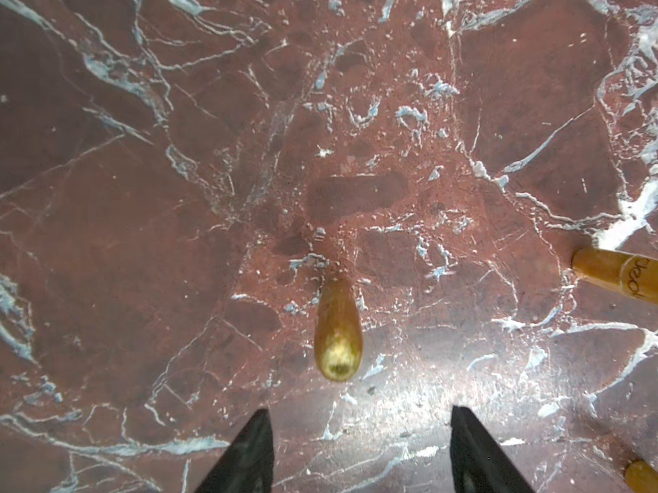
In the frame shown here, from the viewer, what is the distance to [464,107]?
6.66 inches

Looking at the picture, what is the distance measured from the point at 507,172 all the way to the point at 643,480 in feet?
0.619

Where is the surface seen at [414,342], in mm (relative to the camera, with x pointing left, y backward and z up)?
(-48, -187, -50)

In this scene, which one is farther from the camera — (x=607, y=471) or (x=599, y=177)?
(x=607, y=471)

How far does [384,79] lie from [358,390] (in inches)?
6.15

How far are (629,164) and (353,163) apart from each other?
0.508 feet

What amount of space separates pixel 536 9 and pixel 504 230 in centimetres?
10.9

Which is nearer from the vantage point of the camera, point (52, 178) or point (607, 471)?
point (52, 178)

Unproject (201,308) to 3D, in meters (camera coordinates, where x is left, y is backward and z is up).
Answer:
(0.065, -0.185, -0.030)

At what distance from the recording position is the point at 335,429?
7.64 inches

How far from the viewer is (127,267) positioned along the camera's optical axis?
0.600 feet

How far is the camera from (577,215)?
17.6cm

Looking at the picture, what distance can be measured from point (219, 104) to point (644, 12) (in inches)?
9.04

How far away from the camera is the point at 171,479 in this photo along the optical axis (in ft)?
0.651

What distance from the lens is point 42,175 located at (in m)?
0.177

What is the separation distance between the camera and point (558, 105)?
0.552ft

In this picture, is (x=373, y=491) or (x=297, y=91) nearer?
(x=297, y=91)

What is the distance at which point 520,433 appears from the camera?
0.636 feet

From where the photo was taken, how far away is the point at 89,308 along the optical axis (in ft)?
0.610

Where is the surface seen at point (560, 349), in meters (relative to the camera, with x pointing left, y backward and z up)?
(-0.135, -0.187, -0.056)

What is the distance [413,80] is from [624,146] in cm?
12.4
